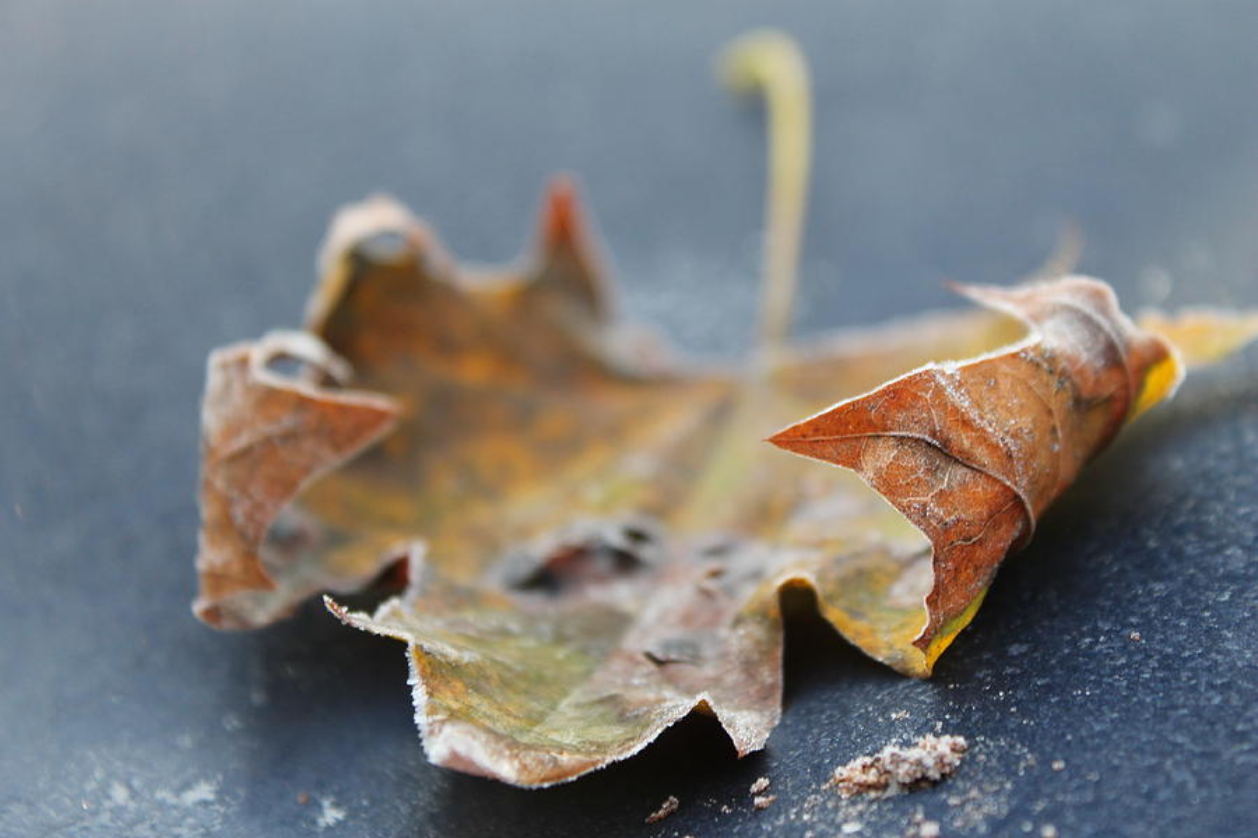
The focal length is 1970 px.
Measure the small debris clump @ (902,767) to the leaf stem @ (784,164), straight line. approx. 12.3cm
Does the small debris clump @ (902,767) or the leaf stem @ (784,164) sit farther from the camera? the leaf stem
